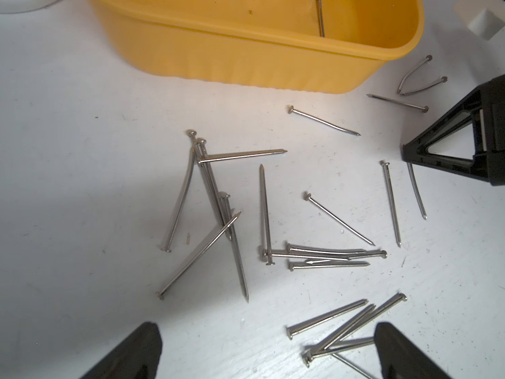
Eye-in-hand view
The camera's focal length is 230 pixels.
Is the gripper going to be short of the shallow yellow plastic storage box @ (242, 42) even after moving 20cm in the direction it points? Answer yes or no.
no
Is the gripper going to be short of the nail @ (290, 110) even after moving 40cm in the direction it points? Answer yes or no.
no
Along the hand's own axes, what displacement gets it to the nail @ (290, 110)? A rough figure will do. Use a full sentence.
In the end effector's frame, the offset from the fingertips to the nail @ (290, 110) is 2cm to the right, 6cm up and 15cm forward.
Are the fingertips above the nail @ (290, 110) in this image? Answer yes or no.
No.
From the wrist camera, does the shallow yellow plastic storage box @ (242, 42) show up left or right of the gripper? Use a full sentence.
The shallow yellow plastic storage box @ (242, 42) lies to the gripper's left.
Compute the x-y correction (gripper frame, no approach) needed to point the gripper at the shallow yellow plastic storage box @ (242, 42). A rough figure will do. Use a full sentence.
The alignment correction needed for the shallow yellow plastic storage box @ (242, 42) in gripper coordinates is 2cm to the left and 11cm up.
